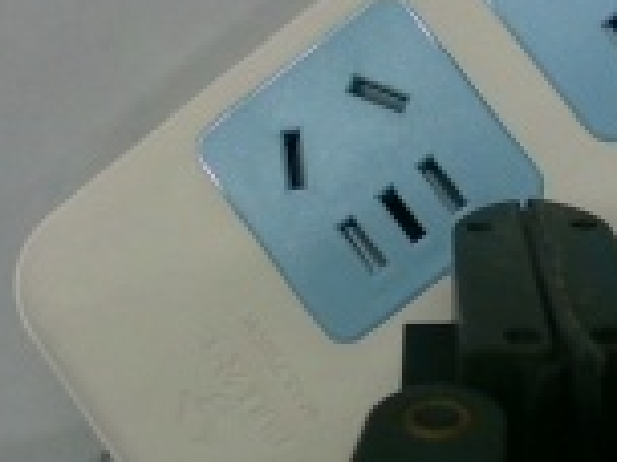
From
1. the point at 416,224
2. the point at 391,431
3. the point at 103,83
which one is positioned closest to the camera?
the point at 391,431

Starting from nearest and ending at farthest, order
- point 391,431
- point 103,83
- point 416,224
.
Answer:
1. point 391,431
2. point 416,224
3. point 103,83

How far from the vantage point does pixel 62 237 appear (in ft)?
0.417

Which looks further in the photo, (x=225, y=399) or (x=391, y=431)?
(x=225, y=399)

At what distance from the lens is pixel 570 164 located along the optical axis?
10.8 centimetres

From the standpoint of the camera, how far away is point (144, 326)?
12.3 cm

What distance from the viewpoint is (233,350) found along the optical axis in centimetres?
11.9

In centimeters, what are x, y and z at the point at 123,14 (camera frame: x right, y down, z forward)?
(-3.1, -3.7, 15.7)

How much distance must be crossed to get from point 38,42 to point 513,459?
12.0 centimetres

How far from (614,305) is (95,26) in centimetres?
11.2

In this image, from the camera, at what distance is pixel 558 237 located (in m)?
0.086

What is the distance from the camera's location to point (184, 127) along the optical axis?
0.402 ft

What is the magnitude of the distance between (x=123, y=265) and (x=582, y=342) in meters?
0.071

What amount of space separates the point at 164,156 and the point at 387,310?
3.7 centimetres

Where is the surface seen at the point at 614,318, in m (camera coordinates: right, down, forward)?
(0.027, 0.008, 0.074)

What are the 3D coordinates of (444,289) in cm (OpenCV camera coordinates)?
(1.8, 0.8, 11.2)

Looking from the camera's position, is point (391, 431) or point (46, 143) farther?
point (46, 143)

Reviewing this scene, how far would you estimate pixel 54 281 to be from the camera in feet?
0.417

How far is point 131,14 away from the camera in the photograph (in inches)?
6.17

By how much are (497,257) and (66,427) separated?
9.7 cm

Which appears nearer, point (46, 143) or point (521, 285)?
point (521, 285)

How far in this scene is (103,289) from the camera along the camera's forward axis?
0.410ft
